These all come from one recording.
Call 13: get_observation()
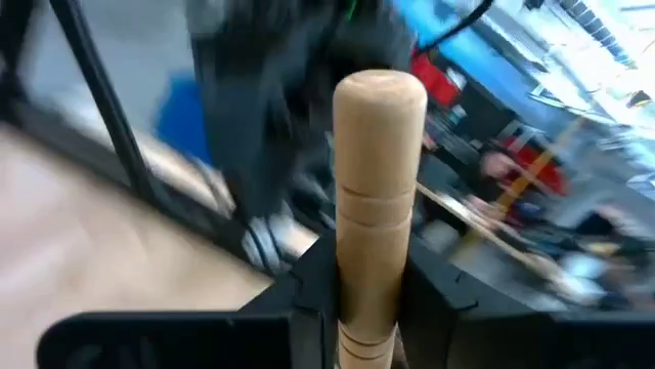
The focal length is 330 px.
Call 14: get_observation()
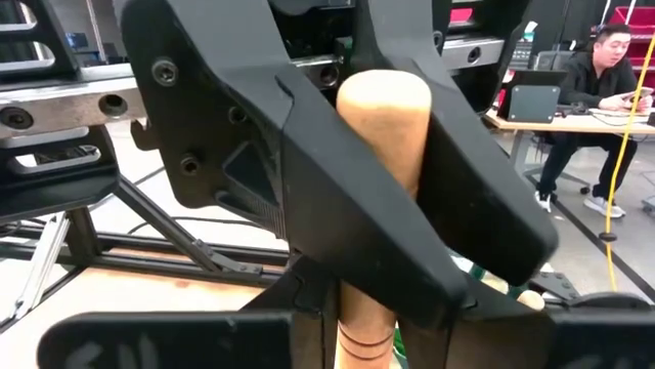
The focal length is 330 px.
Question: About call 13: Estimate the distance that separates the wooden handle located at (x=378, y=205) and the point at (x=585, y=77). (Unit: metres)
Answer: My estimate is 4.36 meters.

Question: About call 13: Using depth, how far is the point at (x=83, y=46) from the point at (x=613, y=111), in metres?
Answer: Close to 4.45 meters.

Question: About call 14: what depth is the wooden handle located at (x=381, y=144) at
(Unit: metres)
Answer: 0.06 meters or so.

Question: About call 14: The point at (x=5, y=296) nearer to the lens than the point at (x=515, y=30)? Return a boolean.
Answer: False

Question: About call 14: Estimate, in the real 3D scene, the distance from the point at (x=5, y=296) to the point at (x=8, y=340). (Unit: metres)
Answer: approx 0.10 meters

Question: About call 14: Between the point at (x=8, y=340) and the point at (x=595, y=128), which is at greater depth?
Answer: The point at (x=595, y=128), by depth.

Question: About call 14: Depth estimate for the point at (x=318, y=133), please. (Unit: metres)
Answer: About 0.05 meters.

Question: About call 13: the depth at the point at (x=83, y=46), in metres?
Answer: 0.41 meters, roughly.

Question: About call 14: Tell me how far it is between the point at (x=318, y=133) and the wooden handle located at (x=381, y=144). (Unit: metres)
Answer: About 0.01 meters, straight-line.

